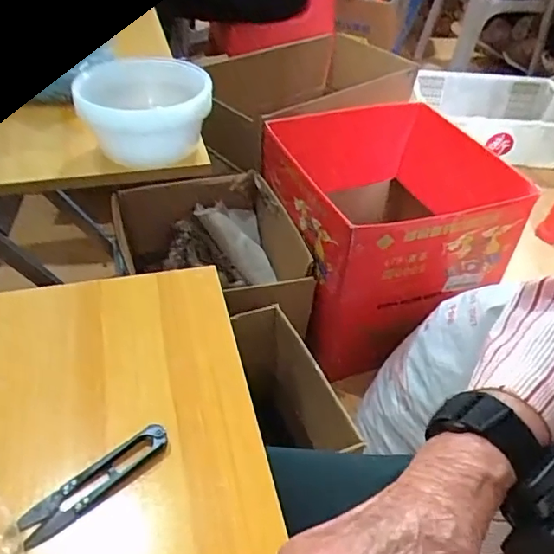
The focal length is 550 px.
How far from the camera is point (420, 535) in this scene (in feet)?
0.697

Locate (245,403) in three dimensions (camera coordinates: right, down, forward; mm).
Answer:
(-22, 90, 389)

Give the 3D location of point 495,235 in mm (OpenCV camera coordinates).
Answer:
(364, -70, 915)

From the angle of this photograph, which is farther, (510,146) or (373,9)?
(373,9)

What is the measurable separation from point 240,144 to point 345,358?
0.482 m

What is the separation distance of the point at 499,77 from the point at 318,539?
1.853 meters

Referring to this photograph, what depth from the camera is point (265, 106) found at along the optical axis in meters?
1.419

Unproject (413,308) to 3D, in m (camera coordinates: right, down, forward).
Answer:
(0.237, 0.055, 0.955)

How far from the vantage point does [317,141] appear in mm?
1120

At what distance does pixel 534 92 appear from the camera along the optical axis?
72.96 inches

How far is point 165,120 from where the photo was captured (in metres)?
0.545

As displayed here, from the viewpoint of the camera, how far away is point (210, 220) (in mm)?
1011

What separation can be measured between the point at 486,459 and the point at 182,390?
8.94 inches

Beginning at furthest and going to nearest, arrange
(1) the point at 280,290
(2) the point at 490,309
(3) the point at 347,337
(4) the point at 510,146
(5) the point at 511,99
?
1. (5) the point at 511,99
2. (4) the point at 510,146
3. (3) the point at 347,337
4. (1) the point at 280,290
5. (2) the point at 490,309

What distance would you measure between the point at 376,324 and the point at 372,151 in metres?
0.395

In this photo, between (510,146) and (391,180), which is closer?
(391,180)

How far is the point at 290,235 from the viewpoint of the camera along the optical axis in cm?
112.2

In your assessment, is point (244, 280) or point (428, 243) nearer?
point (428, 243)

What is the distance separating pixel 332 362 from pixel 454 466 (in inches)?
31.32

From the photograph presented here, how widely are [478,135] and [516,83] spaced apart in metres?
0.365

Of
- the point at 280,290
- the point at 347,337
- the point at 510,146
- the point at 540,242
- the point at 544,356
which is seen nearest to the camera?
the point at 544,356

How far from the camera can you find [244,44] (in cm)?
180.0

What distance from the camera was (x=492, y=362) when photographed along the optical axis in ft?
0.942
